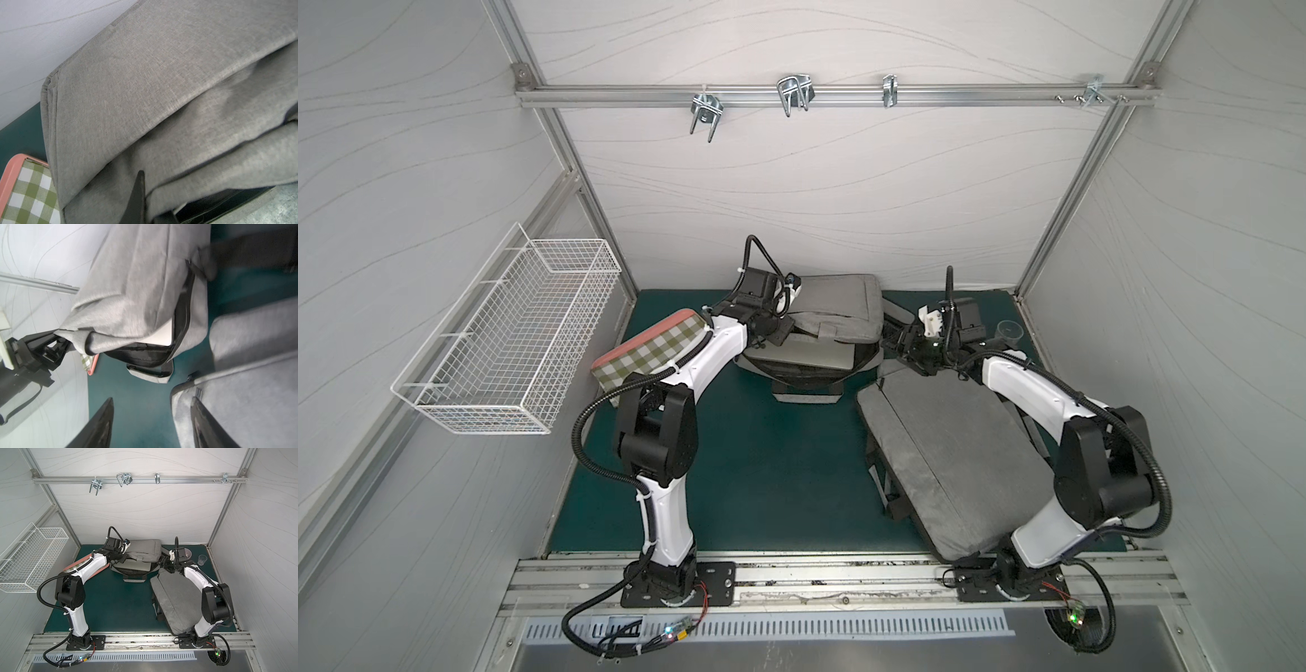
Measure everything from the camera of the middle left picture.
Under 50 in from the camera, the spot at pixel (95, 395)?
Yes.
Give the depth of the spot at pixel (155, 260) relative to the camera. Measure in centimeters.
14.4 cm.
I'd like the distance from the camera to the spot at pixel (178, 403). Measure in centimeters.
20.0 cm.
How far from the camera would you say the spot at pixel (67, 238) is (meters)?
0.412 m.
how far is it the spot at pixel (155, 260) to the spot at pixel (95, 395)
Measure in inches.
24.5 in.
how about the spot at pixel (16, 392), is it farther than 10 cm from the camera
Yes.
